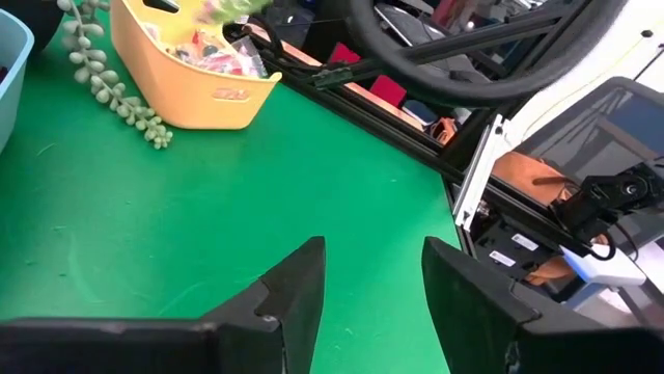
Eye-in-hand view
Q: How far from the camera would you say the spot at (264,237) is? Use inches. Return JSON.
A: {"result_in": 9.0}
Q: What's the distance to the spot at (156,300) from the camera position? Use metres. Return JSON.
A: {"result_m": 0.163}
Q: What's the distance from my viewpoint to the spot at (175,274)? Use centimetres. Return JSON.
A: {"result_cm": 17.8}
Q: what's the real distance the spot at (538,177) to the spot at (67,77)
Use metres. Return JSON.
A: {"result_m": 1.162}
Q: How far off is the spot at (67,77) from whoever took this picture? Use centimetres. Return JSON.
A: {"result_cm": 24.2}
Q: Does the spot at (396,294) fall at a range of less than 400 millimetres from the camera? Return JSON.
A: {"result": true}
